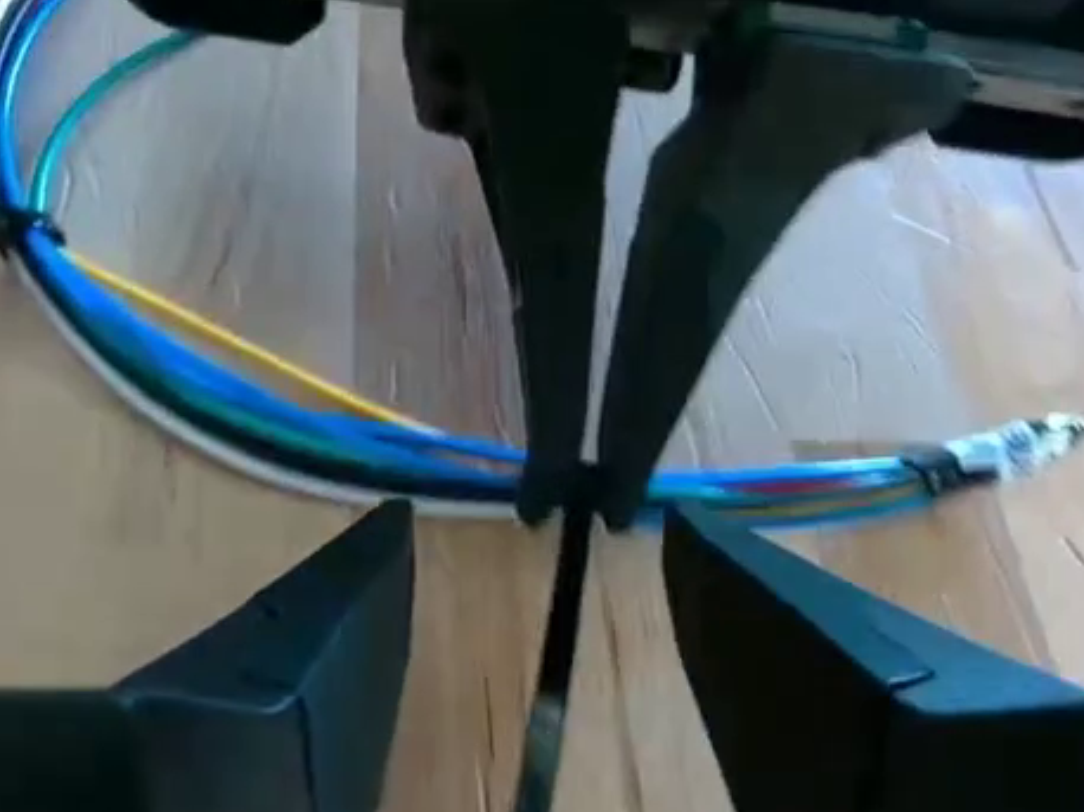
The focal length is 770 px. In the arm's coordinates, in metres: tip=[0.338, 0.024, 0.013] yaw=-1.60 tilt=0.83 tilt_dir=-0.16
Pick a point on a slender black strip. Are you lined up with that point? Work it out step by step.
Slender black strip: pixel (559, 642)
Where the gripper would land if it went straight down: (517, 575)
Gap right in the picture ≈ 0.006 m
Gap up in the picture ≈ -0.011 m
Picture right, in the arm's axes = (cos(yaw), sin(yaw)) = (cos(-1.60), sin(-1.60)) = (-0.029, -1.000)
Picture up, in the arm's axes = (-sin(yaw), cos(yaw)) = (1.000, -0.029)
Move = gap right × picture right + gap up × picture up = 0.006 × (-0.029, -1.000) + (-0.011) × (1.000, -0.029) = (-0.011, -0.006) m
Target = tip + move = (0.338, 0.024) + (-0.011, -0.006) = (0.327, 0.018) m
Length of the move = √((-0.011)² + (-0.006)²) = 0.013 m
Lined up (within 0.02 m)? 0.013 < 0.02, so yes
